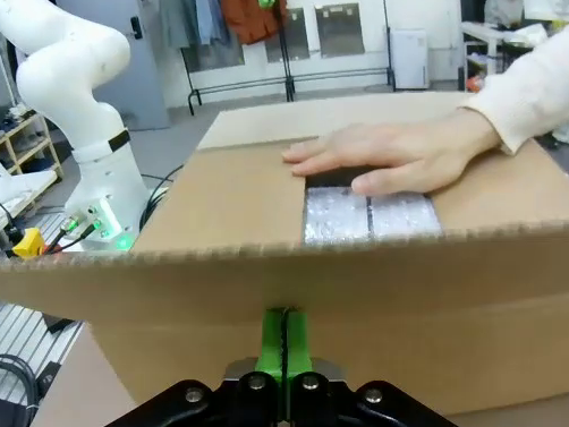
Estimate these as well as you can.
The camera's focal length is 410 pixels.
In three-dimensional space, how far apart are the spot at pixel [8, 408] and the spot at pixel [315, 8]? [millimeters] 4092 millimetres
In three-dimensional space, how far apart are the spot at pixel [305, 369] and the spot at pixel [249, 146]? [millimeters] 331 millimetres
In three-dimensional space, how far apart are the spot at pixel [542, 364] and the spot at pixel [568, 108]? [millimeters] 256 millimetres
Range to the spot at pixel [568, 108]? [millimeters] 324 millimetres
What's the distance to the spot at pixel [315, 8] from the camera position? [millimeters] 3735 millimetres
Distance of the spot at pixel [542, 364] from the lens? [millimeters] 205 millimetres
How far is the spot at pixel [305, 369] from me, looking through this camera? [millimeters] 112 millimetres
Is the spot at pixel [8, 408] or the spot at pixel [486, 107] the nearer one? The spot at pixel [486, 107]
